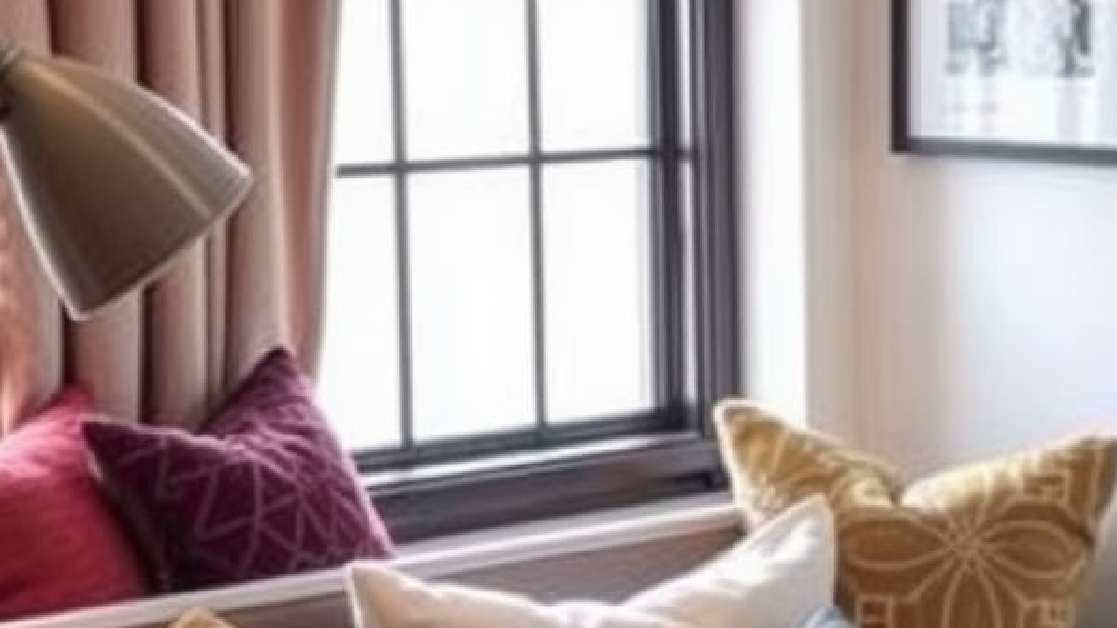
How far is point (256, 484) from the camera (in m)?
3.316
